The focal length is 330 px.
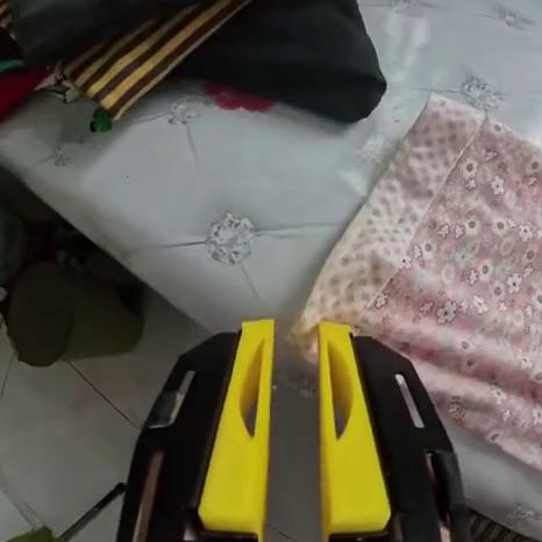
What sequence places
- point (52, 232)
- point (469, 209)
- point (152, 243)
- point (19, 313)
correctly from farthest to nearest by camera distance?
point (52, 232) → point (19, 313) → point (152, 243) → point (469, 209)

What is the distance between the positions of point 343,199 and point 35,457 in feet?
5.576

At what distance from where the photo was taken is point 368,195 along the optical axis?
0.221 m

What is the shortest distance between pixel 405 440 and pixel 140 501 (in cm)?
6.5

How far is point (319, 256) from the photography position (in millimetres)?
215

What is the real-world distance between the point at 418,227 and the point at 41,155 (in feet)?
1.168

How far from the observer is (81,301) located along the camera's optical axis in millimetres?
801

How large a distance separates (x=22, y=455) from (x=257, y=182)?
68.46 inches

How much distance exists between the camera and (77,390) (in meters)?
1.141

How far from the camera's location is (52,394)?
3.794 feet

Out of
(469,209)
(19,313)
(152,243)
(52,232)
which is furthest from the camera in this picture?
(52,232)

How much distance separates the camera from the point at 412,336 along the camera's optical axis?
0.619 ft

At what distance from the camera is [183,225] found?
23.6 centimetres

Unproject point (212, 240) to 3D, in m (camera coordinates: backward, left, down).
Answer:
(-0.230, 0.041, -0.022)

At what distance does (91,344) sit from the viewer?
860 millimetres

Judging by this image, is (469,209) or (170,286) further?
(170,286)

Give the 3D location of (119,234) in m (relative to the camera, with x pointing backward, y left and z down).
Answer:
(-0.262, 0.127, -0.034)

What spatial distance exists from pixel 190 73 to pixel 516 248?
28.8 centimetres

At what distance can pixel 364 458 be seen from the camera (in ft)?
0.215

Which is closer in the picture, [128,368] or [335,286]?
[335,286]

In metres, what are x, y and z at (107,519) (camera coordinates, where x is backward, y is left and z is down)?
(-1.007, 0.716, 0.983)

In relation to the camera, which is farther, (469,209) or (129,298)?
(129,298)

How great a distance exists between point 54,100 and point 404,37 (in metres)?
0.359
